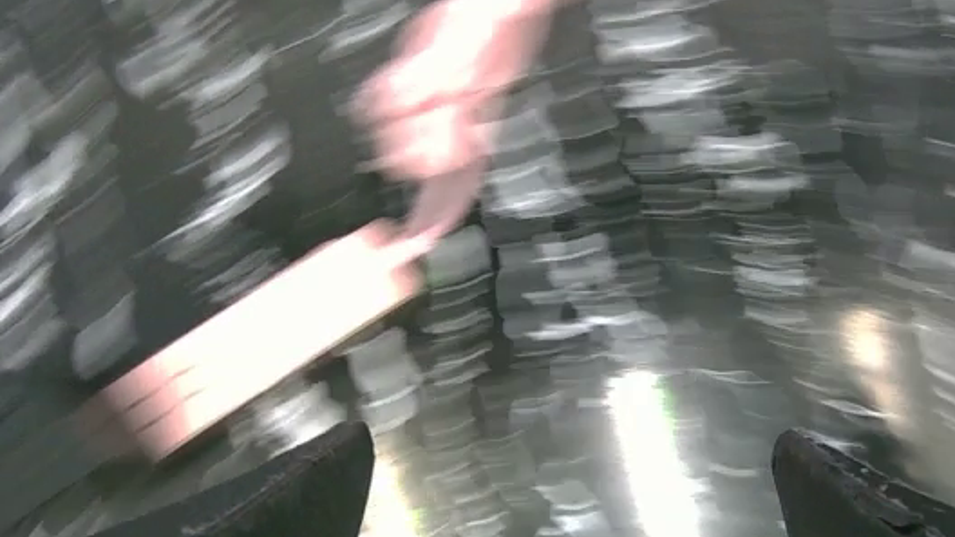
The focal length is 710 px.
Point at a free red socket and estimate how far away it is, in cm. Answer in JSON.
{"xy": [351, 282], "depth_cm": 36.8}
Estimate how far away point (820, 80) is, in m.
0.426
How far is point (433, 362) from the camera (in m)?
0.402
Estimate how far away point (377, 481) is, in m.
0.399
